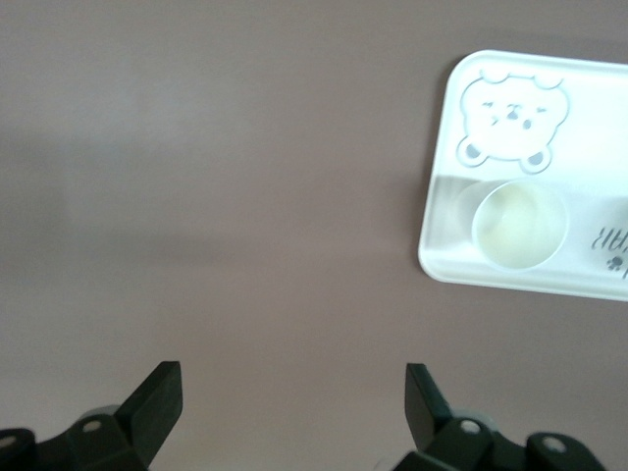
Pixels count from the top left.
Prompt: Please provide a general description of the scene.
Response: A white tray decorated with a cartoon bear face rests on a plain greyish-brown surface, and a round, pale cup or container sits on it. The tray extends beyond the right edge of the picture. Two black gripper fingers are visible along the bottom edge, and the rest of the surface is empty.

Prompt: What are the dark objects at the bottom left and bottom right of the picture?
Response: Black gripper fingers

Prompt: Estimate the camera's range to the tray at x=599, y=128. Reply in plain English.
Response: Roughly 357 millimetres from the viewpoint.

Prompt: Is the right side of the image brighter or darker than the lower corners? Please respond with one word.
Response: Brighter

Prompt: How far does pixel x=125, y=137 lie from the point of view of this shot? Reply in plain English.
Response: About 377 millimetres from the camera.

Prompt: Which is more close to camera, pixel x=481, y=34 or pixel x=4, y=221? Reply in plain English.
Response: Pixel x=481, y=34 is closer.

Prompt: Would you say pixel x=72, y=197 sits under 300 millimetres away from the camera?
Response: no

